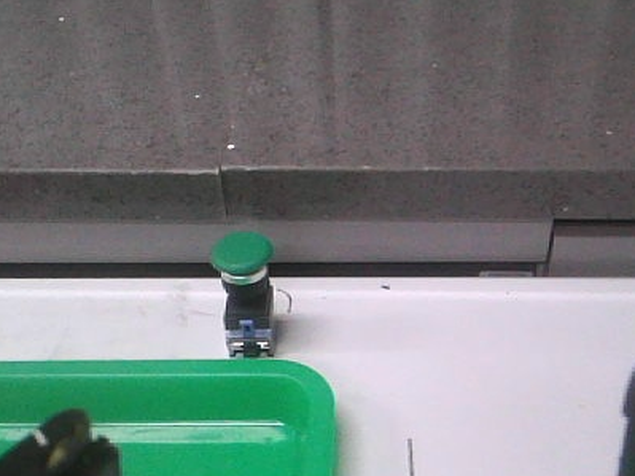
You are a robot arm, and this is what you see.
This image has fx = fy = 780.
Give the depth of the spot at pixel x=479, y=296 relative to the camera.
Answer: 0.540 metres
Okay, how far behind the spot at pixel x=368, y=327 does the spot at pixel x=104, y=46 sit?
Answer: 0.164 metres
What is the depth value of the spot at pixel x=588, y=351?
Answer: 0.493 metres
